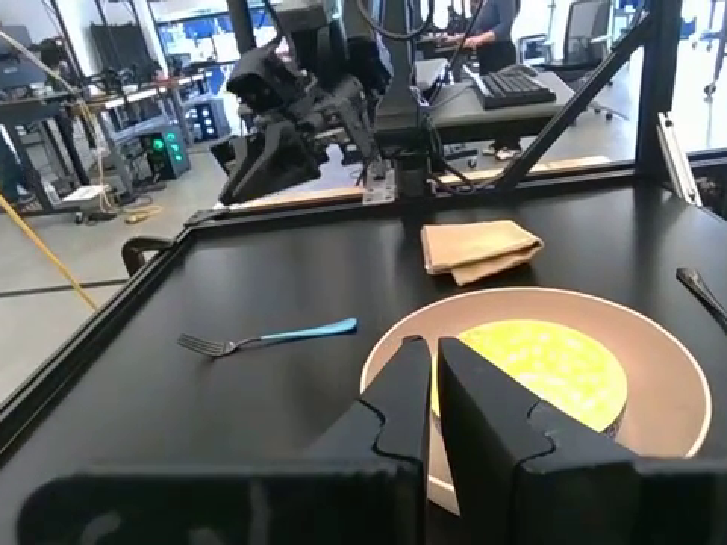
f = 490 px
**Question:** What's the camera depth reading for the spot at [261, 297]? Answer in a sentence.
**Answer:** The spot at [261, 297] appears at a camera distance of 58.5 centimeters.

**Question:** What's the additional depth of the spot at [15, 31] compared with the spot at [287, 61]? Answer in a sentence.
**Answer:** From the viewpoint, the spot at [15, 31] is farther than the spot at [287, 61] by approximately 347.3 centimeters.

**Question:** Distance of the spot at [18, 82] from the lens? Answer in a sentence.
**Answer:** Looking through the camera, the spot at [18, 82] is about 382.1 centimeters away.

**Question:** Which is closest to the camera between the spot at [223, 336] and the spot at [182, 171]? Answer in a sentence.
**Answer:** Between the spot at [182, 171] and the spot at [223, 336], the nearer to the camera turns out to be the spot at [223, 336].

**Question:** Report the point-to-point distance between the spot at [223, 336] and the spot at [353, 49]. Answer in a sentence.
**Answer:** distance from the spot at [223, 336] to the spot at [353, 49] is roughly 33.1 centimeters

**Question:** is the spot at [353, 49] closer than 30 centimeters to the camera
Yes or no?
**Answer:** no

